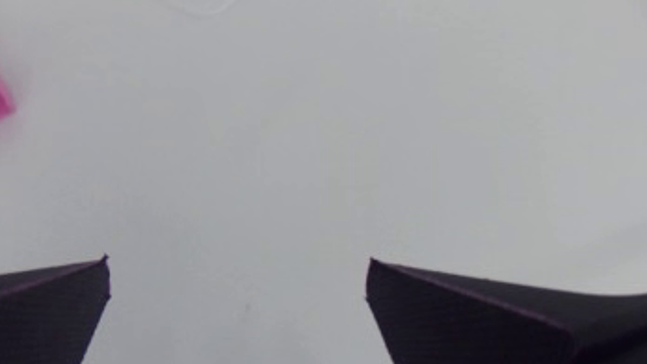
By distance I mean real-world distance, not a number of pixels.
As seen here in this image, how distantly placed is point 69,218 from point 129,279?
0.04m

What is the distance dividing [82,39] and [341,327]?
222mm

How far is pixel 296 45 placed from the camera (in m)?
0.25

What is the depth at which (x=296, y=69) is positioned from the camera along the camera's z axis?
0.24 metres

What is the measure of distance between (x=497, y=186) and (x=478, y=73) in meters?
0.08

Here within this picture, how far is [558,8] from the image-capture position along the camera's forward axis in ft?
1.12

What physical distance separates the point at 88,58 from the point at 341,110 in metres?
0.15

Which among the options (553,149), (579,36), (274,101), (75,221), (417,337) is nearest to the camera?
(417,337)

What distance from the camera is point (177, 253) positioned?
7.30 inches

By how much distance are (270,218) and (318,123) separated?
6.0 cm

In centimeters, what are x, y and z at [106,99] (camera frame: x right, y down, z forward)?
(-11.7, -4.5, 20.7)

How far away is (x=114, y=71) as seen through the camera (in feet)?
0.70

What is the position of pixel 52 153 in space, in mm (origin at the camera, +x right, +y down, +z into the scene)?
(-140, -14, 188)

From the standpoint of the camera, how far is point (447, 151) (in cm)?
24.0

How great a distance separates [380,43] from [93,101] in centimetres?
17.9

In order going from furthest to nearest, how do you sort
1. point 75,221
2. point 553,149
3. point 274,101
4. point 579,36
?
point 579,36, point 553,149, point 274,101, point 75,221

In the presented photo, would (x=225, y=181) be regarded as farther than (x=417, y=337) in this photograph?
Yes

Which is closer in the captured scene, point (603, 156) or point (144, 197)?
point (144, 197)

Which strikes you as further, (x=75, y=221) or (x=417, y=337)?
(x=75, y=221)

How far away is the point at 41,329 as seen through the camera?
6.0 centimetres

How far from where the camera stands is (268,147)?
0.22m

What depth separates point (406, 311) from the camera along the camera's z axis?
0.09 metres

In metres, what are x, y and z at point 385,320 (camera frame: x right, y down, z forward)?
(0.016, 0.033, 0.098)
